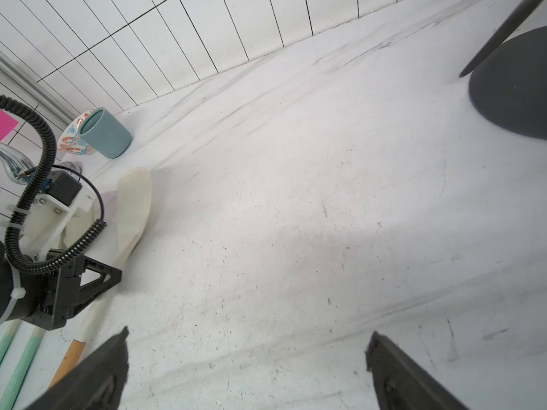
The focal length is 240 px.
### From this vantage point, how far off is the surface at (310, 269)?
A) 15.2 centimetres B) 23.8 centimetres C) 6.3 centimetres D) 9.8 centimetres
B

### How far away does the surface at (4, 291) sit from the point where this was shot?
A) 40.8 centimetres B) 18.6 centimetres
B

### Depth to the surface at (511, 363), please.
A) 16.6 centimetres B) 25.0 centimetres
A

### Say the depth of the surface at (488, 374).
A) 26.3 centimetres B) 16.7 centimetres C) 10.6 centimetres
B

### Which is farther away in this picture, the surface at (25, 392) or the surface at (123, 45)?
A) the surface at (123, 45) B) the surface at (25, 392)
A

